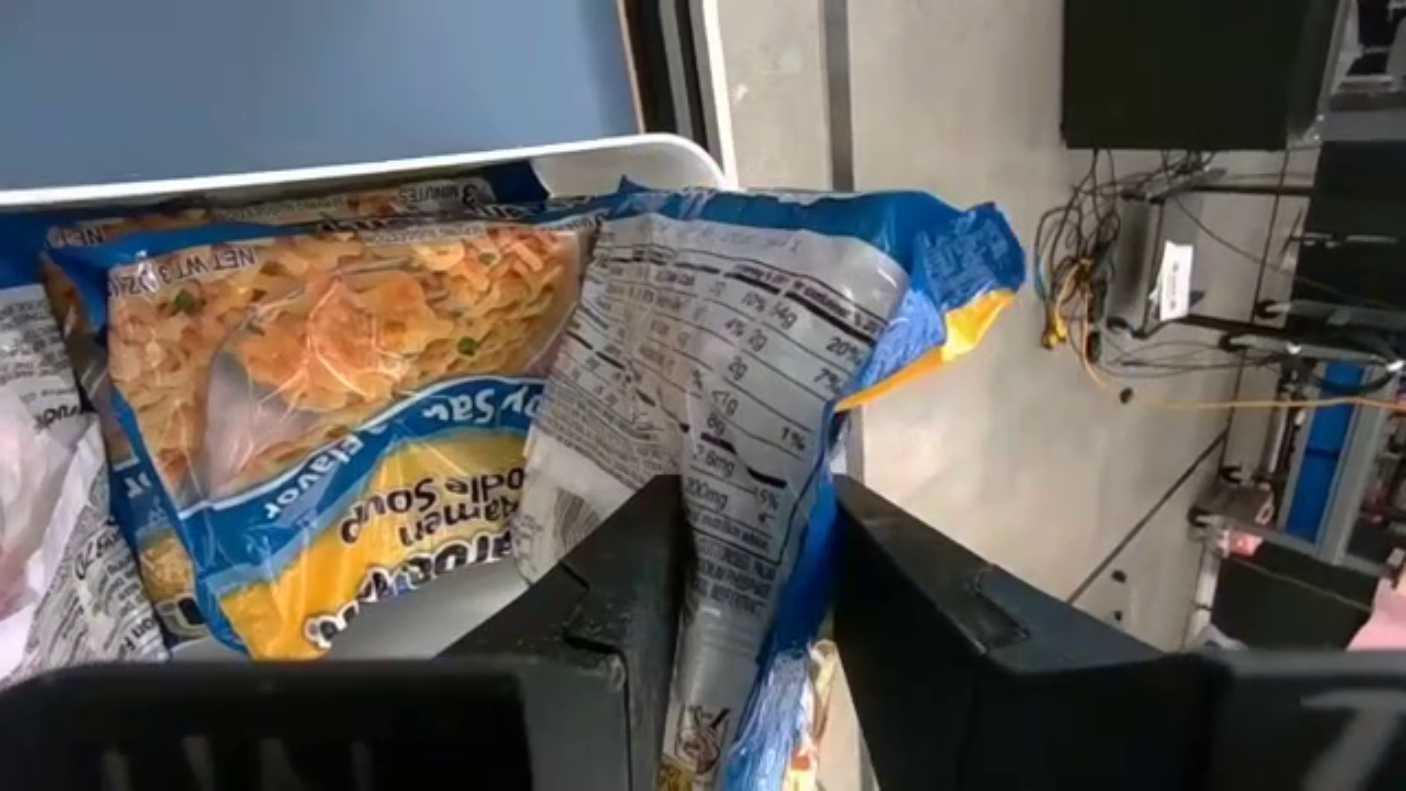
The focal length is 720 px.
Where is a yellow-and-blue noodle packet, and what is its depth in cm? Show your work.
Position in the image: (330, 350)
Opposite edges: (326, 224), (336, 631)
Span in pixels = √((336 − 326)² + (631 − 224)²) = 407 px
Actual span ≈ 9.2 cm
Depth = focal length × actual span ÷ span in pixels = 720 × 9.2 ÷ 407 = 16.3 cm
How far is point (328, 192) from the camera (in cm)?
15.4
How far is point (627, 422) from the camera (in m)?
0.123
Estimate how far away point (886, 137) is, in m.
1.665
